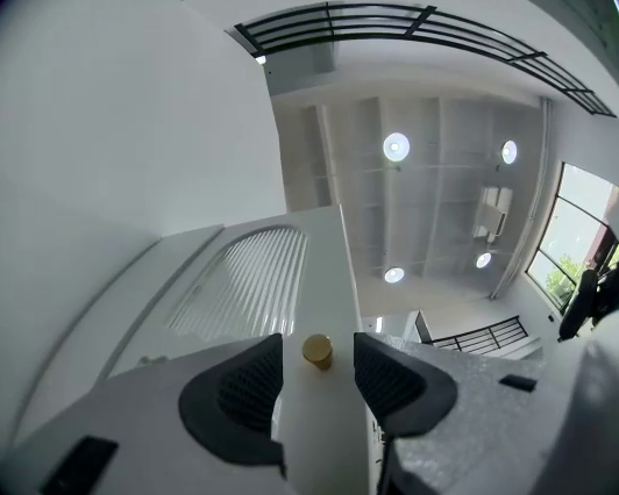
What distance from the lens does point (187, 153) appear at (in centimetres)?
56.1

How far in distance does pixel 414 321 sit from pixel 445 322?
1.103m

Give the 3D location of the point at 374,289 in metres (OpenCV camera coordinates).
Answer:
(2.270, 1.500, 5.859)

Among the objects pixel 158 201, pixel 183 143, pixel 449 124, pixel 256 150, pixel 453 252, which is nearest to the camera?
pixel 158 201

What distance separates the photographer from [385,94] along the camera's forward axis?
3075mm

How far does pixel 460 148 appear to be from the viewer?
3.308 m

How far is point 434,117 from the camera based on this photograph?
312.2 centimetres

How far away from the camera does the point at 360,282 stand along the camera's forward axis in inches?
232.05

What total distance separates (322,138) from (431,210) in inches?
140.88

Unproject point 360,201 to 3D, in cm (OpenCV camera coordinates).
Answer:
(138.1, -126.8, 462.5)

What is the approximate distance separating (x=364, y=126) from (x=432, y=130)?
5.631ft

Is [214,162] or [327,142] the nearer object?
[214,162]

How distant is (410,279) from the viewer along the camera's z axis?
565.2 centimetres

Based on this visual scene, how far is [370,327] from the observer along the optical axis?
590.5 cm

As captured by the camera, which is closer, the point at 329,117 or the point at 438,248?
the point at 329,117

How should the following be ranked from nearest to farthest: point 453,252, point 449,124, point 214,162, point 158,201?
point 158,201
point 214,162
point 449,124
point 453,252

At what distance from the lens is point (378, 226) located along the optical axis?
491.7 cm

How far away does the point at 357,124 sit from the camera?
3612 millimetres

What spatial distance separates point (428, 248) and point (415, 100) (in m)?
4.254

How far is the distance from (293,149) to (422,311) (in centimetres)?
660.8

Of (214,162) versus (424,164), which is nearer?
(214,162)

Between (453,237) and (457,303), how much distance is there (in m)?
2.359

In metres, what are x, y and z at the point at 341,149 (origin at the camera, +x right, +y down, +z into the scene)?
(0.775, -2.441, 3.985)
